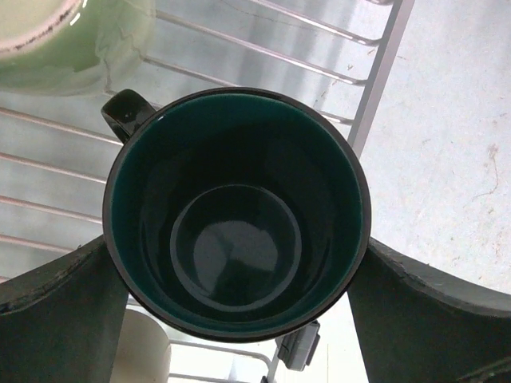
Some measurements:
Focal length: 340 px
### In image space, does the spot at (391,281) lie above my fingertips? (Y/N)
N

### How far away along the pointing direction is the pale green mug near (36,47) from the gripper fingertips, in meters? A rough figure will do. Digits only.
0.01

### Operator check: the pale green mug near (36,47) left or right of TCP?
left

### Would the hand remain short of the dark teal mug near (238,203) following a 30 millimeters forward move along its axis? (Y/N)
N

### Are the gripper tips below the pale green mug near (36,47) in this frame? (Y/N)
Y

